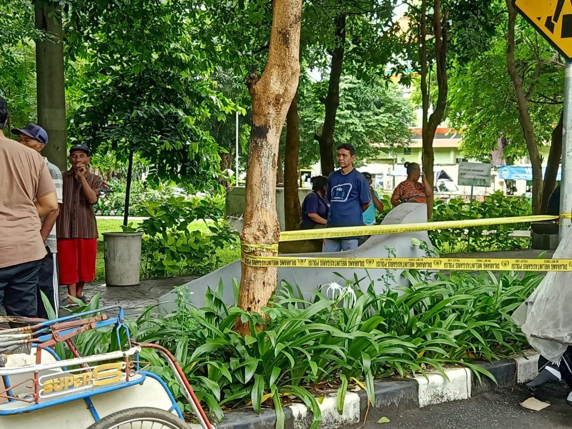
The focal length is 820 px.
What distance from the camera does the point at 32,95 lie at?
19.4 m

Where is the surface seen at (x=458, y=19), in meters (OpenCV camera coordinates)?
(3.02, -3.42, 14.25)

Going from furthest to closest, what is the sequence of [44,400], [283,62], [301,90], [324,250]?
[301,90], [324,250], [283,62], [44,400]

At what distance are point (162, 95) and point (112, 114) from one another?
2.44 ft

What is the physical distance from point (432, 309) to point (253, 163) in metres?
1.77

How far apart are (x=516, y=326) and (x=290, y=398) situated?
216 cm

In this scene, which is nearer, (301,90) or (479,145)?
(301,90)

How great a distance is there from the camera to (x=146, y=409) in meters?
3.21

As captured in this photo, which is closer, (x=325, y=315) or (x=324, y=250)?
(x=325, y=315)

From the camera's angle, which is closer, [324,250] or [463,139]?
[324,250]

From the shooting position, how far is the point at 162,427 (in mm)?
3305

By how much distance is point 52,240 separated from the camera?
21.6 ft

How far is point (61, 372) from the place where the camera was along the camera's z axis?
3042 millimetres

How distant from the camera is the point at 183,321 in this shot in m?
5.36

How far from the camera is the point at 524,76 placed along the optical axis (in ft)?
63.8

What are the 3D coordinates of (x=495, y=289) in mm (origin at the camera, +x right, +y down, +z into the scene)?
(1750, 631, 6757)

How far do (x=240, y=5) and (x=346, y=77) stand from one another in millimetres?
22123

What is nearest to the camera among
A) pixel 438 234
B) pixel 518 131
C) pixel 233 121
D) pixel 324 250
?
pixel 324 250

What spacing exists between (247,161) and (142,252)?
6.18m

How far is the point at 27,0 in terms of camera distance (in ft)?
30.7

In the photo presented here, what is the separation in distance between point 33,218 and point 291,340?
5.48 feet

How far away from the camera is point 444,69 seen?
12.4 metres

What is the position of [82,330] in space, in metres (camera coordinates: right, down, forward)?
(-0.77, 0.44, 3.26)
